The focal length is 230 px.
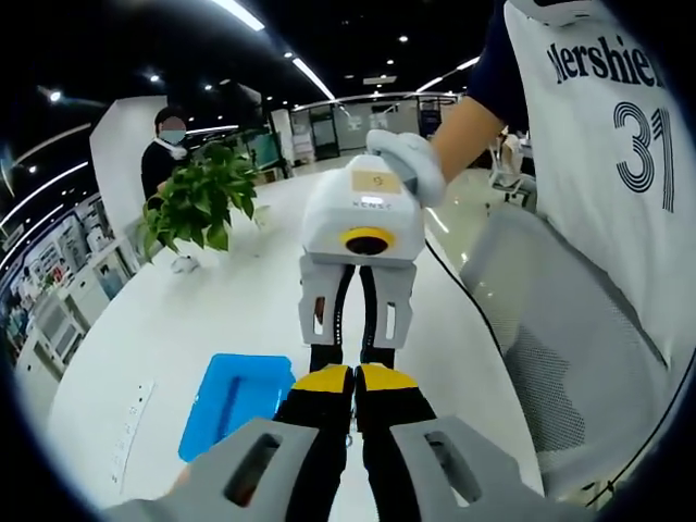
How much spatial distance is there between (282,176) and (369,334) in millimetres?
1931

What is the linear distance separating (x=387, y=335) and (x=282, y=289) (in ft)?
1.139

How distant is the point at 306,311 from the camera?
0.509 feet

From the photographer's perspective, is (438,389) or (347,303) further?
(347,303)

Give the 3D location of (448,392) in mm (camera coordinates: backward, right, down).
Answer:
(-227, 116, 157)

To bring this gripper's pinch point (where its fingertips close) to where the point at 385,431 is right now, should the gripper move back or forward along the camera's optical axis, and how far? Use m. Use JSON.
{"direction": "back", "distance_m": 0.061}

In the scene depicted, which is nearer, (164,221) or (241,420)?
(241,420)

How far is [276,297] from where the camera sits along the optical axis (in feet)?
1.432

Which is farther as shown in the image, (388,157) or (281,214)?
(281,214)

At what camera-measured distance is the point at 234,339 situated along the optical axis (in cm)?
34.8

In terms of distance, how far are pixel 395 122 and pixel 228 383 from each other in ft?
21.976

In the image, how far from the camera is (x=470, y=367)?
0.813ft

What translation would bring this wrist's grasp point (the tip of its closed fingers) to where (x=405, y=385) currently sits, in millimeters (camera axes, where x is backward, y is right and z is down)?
(31, 19, -6)

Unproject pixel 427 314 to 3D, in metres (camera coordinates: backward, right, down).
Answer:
(-0.343, 0.120, 0.084)

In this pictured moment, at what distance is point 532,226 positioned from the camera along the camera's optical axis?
268 millimetres

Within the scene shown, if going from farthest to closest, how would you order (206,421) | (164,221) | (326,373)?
(164,221), (206,421), (326,373)

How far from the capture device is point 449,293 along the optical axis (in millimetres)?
374

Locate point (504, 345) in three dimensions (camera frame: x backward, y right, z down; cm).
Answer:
(-27.6, 23.1, 12.7)

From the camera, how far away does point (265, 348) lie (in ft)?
1.079

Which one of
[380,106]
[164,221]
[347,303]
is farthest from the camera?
[380,106]

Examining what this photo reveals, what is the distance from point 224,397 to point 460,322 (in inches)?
14.37

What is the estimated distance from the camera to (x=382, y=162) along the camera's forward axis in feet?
0.406

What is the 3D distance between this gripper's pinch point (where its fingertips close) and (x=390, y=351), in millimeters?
41

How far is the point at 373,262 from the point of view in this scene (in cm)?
15.5

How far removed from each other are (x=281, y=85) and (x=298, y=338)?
5.596 metres

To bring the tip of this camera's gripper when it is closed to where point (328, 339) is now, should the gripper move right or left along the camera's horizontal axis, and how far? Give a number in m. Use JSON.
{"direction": "left", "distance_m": 0.019}

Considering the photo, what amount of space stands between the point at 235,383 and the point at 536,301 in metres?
0.453
